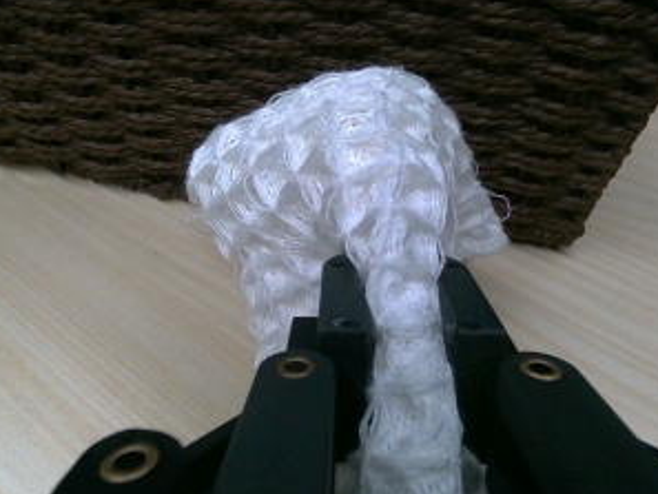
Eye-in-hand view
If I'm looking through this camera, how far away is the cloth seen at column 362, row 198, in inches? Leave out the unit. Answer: 3.7
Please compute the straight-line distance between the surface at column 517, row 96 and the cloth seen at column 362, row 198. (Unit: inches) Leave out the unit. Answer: 3.6
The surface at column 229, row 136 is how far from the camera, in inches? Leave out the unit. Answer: 5.5
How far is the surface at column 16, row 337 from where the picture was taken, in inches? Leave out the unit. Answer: 7.3
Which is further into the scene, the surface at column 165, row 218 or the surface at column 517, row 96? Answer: surface at column 165, row 218
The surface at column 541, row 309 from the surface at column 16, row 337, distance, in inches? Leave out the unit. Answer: 8.2
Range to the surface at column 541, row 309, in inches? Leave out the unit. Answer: 7.8
